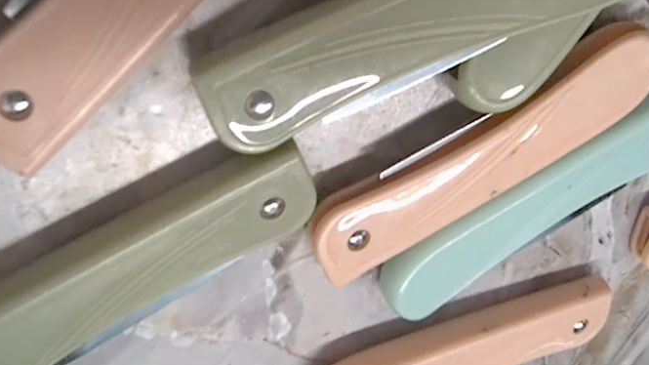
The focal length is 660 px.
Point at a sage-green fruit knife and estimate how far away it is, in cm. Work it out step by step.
Location: (71, 300)
Opposite edges: (65, 245), (116, 332)
Apparent span = √((116 - 65)² + (332 - 245)²) = 101 px
True span ≈ 2.1 cm
Depth = focal length · true span / apparent span = 660 · 2.1 / 101 = 13.7 cm
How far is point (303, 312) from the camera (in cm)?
17.2
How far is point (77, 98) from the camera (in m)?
0.119
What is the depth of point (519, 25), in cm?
13.6
